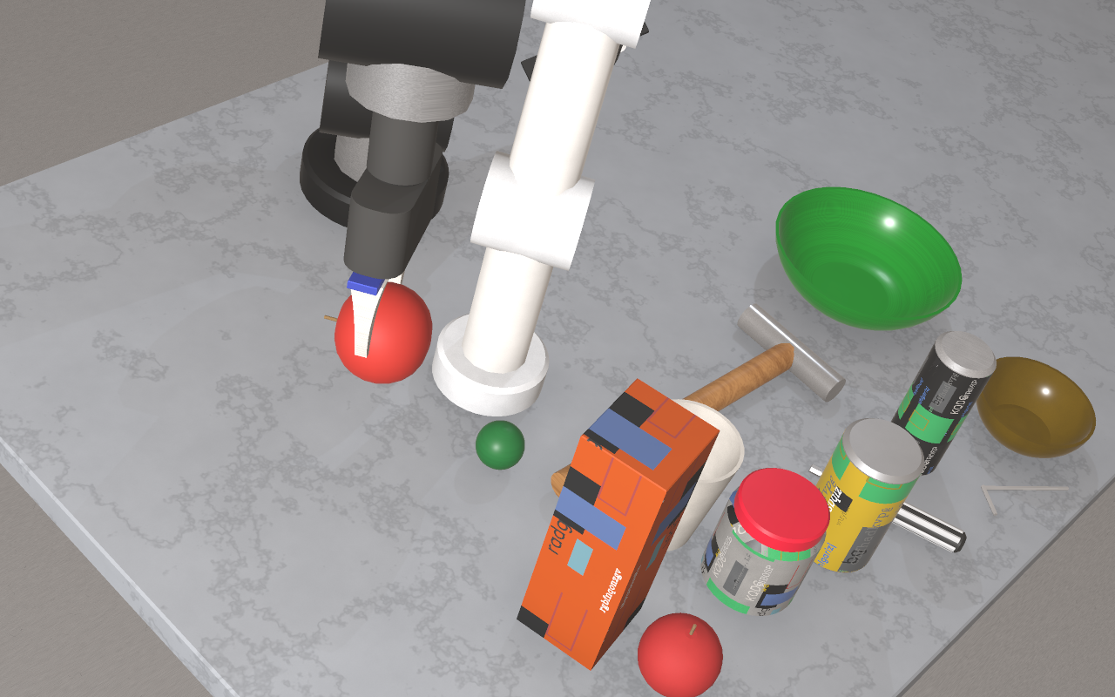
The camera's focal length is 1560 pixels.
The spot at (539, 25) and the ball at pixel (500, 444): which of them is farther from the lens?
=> The spot at (539, 25)
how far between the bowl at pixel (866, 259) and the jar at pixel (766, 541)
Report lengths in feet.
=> 1.6 feet
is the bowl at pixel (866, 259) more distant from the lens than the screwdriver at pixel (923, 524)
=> Yes
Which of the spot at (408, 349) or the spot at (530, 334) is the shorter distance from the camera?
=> The spot at (408, 349)
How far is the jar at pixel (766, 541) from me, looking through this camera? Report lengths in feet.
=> 3.8 feet
